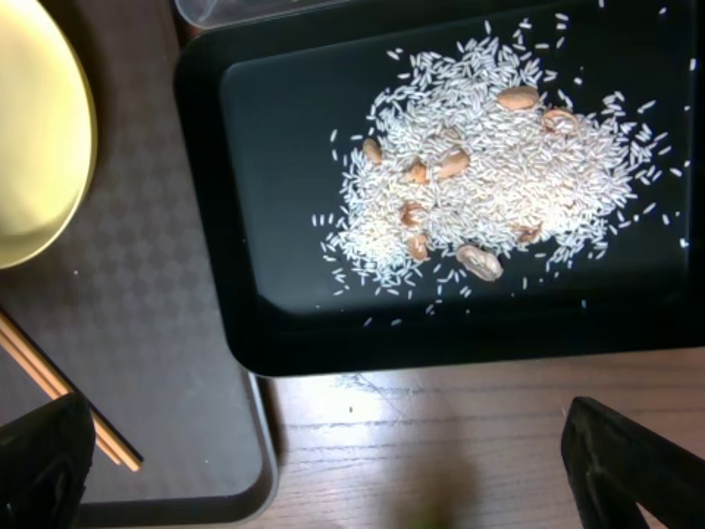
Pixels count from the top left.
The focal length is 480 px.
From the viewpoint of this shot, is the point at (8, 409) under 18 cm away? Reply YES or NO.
NO
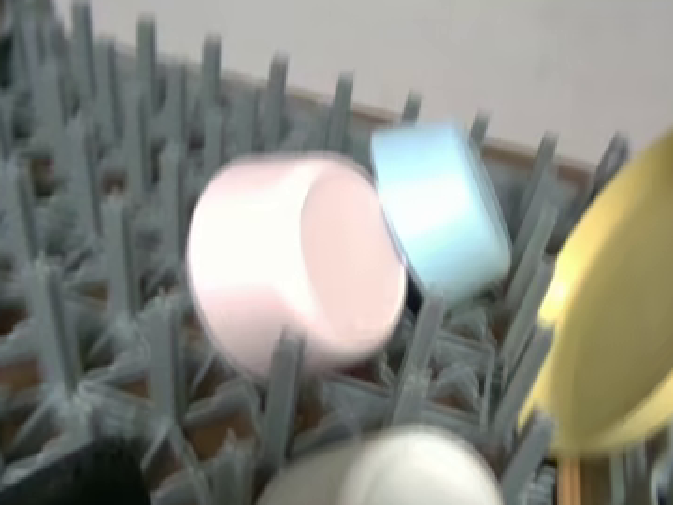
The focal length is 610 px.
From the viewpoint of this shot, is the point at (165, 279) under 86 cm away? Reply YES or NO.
YES
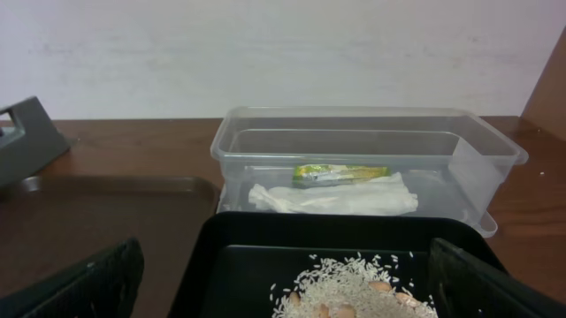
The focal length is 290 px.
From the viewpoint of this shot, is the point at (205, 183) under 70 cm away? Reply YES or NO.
YES
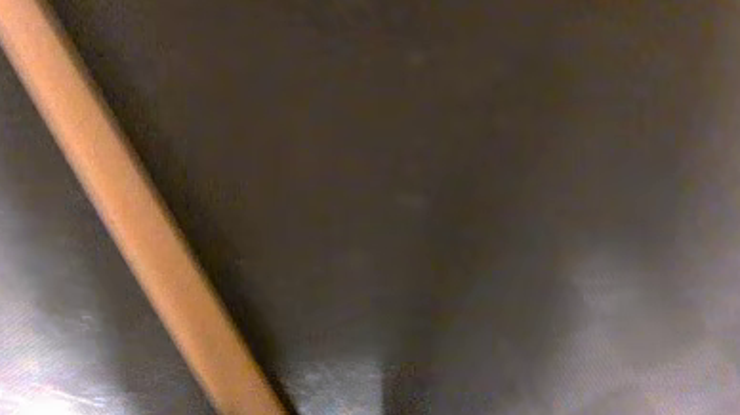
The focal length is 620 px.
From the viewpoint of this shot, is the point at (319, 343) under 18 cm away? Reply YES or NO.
YES
